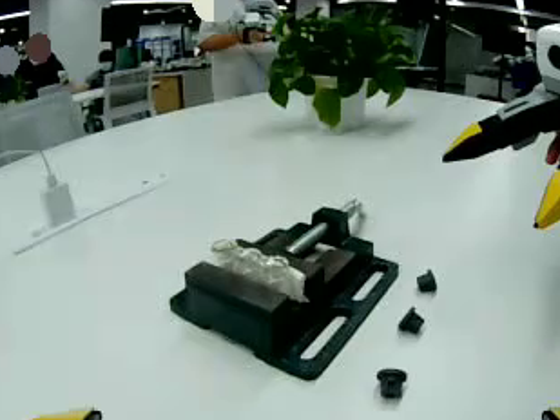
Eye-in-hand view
- Q: distance between the surface at (515, 314) and the surface at (212, 227)? A rough figure will do.
- About 13 inches apart.
- What's the depth of the vise at (285, 285) in this frame? A rough figure will do.
- I'd estimate 10 inches.
